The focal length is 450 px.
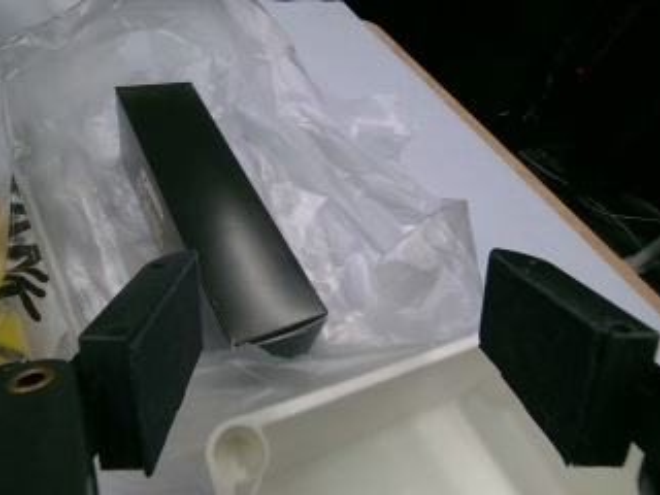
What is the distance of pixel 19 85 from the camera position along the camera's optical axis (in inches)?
8.90

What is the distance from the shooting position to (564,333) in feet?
0.250

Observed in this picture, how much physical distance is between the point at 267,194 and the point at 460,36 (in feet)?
5.885

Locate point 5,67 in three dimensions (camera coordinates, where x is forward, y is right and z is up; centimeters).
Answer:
(22.2, -17.0, 9.5)

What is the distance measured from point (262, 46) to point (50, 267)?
0.217 meters

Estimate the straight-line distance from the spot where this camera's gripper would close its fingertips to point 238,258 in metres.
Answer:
0.103

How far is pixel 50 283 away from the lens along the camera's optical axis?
0.666 ft

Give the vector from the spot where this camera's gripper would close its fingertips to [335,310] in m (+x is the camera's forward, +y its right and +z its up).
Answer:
(0.144, 0.001, -0.029)

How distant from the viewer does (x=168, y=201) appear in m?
0.215

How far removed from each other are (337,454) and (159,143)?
186mm

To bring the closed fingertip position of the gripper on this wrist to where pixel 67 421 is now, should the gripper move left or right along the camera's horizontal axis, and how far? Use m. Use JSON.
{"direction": "left", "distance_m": 0.034}

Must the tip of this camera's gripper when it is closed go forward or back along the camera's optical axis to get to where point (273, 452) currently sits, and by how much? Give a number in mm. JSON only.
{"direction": "forward", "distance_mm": 59}

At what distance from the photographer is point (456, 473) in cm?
23.6

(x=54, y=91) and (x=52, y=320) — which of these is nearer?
(x=52, y=320)

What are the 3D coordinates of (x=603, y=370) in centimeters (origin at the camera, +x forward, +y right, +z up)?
(6.9, 4.1, -1.8)

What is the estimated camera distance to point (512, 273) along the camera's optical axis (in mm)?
90

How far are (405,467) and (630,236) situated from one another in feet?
6.228

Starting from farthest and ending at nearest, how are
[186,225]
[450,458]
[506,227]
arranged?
[506,227] → [450,458] → [186,225]

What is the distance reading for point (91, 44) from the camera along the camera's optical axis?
28.3cm

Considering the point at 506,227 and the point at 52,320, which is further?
the point at 506,227

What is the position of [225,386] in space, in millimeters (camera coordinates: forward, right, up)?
(159, -37, -50)

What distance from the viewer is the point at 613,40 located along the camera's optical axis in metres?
1.825

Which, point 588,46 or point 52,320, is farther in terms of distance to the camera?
point 588,46

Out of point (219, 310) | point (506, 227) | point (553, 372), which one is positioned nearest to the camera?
point (553, 372)

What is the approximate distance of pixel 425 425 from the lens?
247 millimetres

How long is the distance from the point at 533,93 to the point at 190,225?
77.36 inches

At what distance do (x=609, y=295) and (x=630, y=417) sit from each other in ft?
1.156
